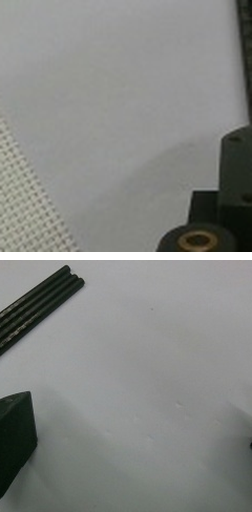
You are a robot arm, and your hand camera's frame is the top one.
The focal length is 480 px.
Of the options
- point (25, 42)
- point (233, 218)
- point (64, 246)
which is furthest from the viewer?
point (25, 42)

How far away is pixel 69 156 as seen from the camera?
0.395 ft

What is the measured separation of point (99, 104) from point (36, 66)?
2.1cm

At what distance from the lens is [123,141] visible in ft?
0.39

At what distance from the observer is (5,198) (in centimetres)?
11.7

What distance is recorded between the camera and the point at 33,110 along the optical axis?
0.418 ft

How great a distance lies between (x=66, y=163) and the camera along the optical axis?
0.12m

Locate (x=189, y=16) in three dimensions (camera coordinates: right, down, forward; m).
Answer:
(0.018, -0.031, 0.136)

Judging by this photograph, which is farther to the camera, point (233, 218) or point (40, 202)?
point (40, 202)

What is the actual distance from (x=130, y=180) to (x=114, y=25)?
0.05 m

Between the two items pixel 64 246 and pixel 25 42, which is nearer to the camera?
pixel 64 246

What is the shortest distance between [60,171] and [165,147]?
0.03 m

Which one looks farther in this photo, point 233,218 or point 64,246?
point 64,246

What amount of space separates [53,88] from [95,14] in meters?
0.03

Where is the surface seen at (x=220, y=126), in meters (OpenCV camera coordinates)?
(0.024, 0.000, 0.119)

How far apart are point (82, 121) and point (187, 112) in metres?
0.03

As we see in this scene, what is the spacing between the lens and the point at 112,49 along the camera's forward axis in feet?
0.44

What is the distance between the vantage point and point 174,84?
12.6 cm

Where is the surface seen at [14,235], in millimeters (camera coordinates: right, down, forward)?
(-24, 24, 113)

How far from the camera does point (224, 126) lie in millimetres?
119

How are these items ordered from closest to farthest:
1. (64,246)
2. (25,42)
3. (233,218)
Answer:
(233,218) → (64,246) → (25,42)

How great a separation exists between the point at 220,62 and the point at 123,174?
0.04m

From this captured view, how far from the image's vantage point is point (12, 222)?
114 mm
